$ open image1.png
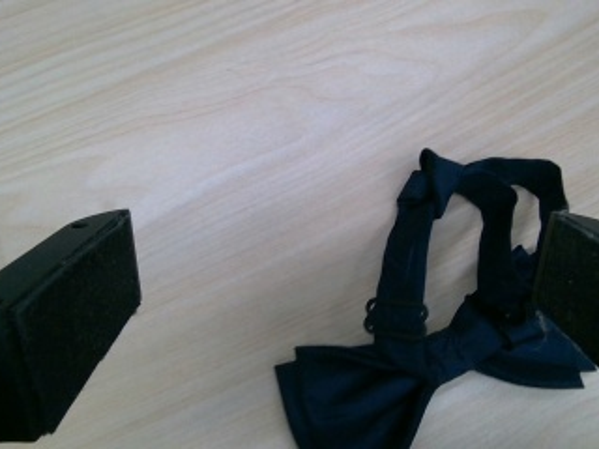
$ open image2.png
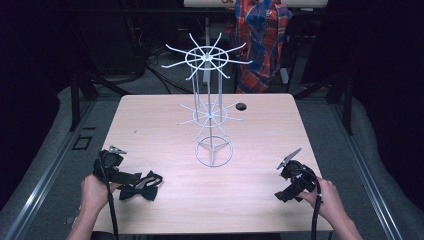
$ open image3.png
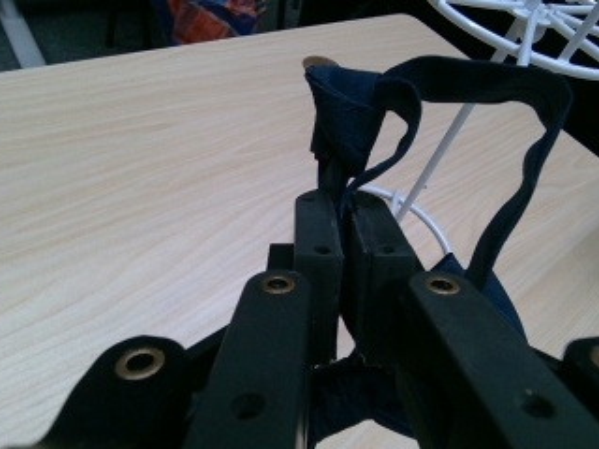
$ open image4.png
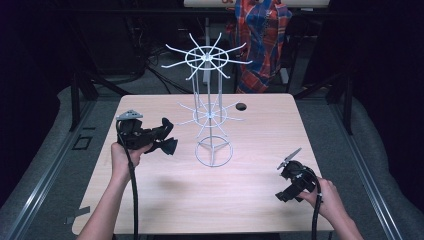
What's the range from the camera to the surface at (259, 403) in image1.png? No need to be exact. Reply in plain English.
The range from the camera to the surface at (259, 403) in image1.png is 15 cm.
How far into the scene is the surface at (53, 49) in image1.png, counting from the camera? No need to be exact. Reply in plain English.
The surface at (53, 49) in image1.png is at a depth of 19 cm.
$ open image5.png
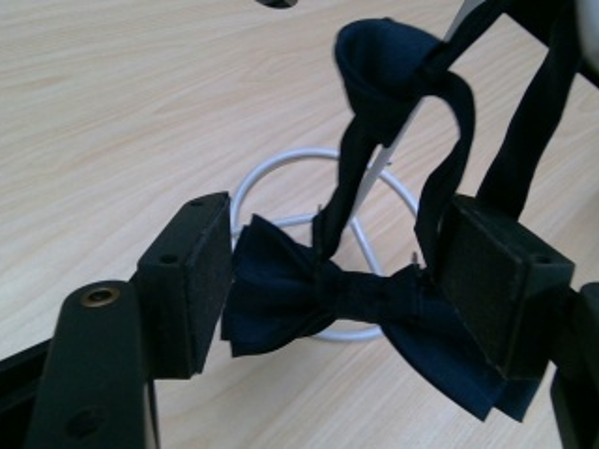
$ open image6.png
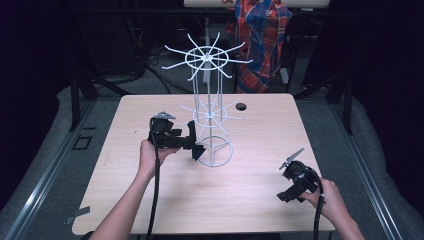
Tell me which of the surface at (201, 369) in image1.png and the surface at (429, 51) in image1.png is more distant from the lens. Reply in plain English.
Of the surface at (201, 369) in image1.png and the surface at (429, 51) in image1.png, the more distant from the viewpoint is the surface at (429, 51) in image1.png.
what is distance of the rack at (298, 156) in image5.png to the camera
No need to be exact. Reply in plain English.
Relative to the camera, the rack at (298, 156) in image5.png sits at a depth of 29 cm.
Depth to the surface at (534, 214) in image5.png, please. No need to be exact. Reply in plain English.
The camera sees the surface at (534, 214) in image5.png at a depth of 31 cm.
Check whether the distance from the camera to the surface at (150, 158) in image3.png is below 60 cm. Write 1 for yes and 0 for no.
1
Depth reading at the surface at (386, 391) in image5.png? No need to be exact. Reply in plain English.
The surface at (386, 391) in image5.png has a depth from the camera of 22 cm.
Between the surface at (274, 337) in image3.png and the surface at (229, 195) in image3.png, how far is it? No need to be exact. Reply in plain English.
Straight-line distance, the surface at (229, 195) in image3.png to the surface at (274, 337) in image3.png: 28 cm.
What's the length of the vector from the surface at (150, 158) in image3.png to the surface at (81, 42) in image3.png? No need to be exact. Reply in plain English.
Between the surface at (150, 158) in image3.png and the surface at (81, 42) in image3.png, the distance is 132 cm.
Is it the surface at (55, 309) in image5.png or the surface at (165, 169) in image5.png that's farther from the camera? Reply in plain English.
Measured from the camera, the farther of the surface at (55, 309) in image5.png and the surface at (165, 169) in image5.png is the surface at (165, 169) in image5.png.
